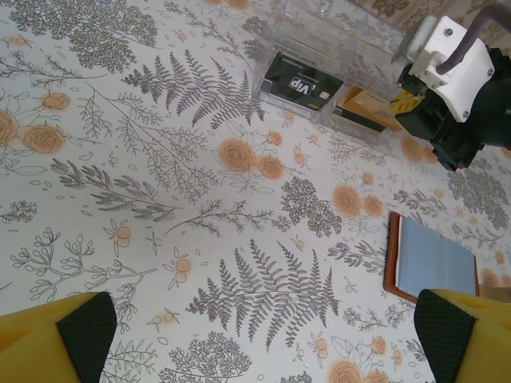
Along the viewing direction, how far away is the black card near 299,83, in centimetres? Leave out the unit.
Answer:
35.8
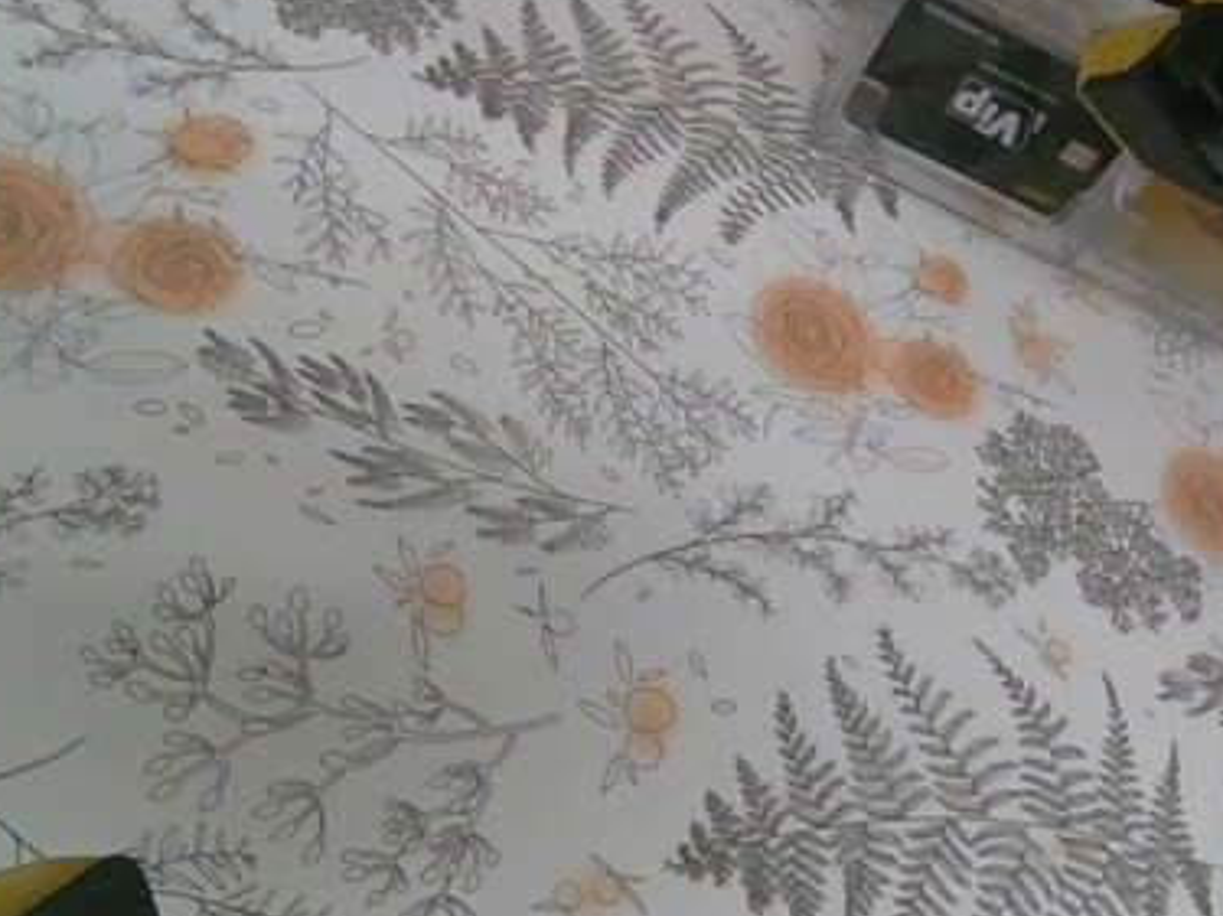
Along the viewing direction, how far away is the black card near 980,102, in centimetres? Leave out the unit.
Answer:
41.1
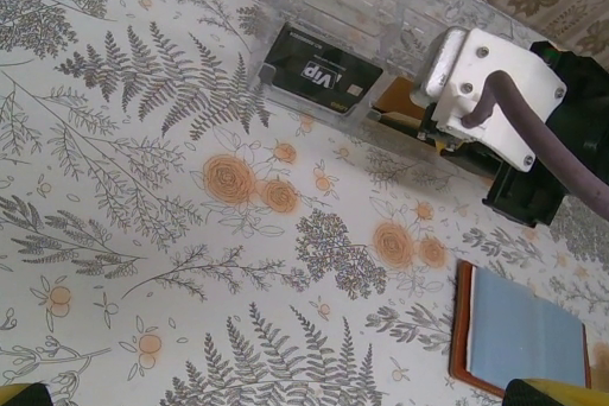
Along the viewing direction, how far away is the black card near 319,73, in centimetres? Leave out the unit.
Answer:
35.9
